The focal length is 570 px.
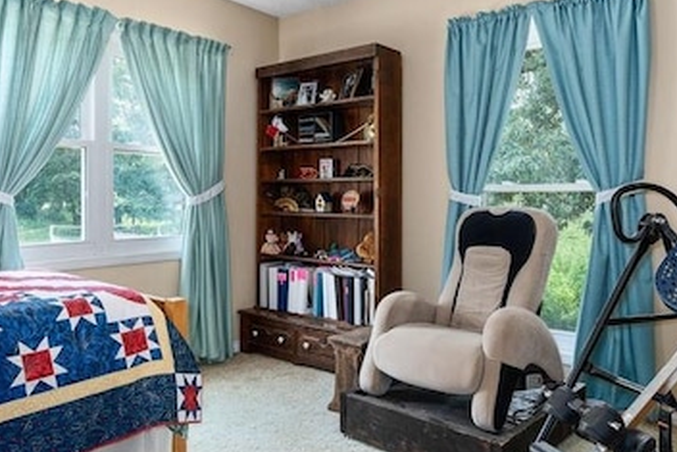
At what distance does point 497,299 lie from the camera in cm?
278

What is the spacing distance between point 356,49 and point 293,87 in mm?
706

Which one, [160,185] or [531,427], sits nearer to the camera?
[531,427]

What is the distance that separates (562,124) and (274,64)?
209 cm

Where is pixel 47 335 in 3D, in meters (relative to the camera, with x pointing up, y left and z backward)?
(-0.36, 0.97, -1.87)

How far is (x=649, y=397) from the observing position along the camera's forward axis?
1955 millimetres

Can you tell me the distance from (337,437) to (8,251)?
1.86 metres

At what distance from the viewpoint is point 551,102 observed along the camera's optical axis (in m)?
3.36

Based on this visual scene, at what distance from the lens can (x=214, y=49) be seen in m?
3.85

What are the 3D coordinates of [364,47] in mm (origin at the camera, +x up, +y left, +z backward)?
(1144, -160, -3597)

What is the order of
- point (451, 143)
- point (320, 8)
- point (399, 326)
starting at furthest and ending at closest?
point (320, 8) > point (451, 143) > point (399, 326)

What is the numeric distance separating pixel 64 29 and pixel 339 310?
2.34m

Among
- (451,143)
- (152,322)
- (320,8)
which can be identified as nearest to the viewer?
(152,322)

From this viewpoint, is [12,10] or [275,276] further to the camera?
[275,276]

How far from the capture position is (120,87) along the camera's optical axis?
3.46m

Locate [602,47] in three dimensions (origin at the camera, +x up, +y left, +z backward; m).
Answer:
(0.94, -1.38, -3.00)

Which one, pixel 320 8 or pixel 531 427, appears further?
pixel 320 8

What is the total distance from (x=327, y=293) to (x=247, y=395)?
880 millimetres

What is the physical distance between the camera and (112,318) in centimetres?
206

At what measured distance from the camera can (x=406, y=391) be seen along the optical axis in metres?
2.73

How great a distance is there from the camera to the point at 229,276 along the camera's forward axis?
3997 mm

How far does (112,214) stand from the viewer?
3435mm

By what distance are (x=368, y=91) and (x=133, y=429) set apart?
2.64 meters
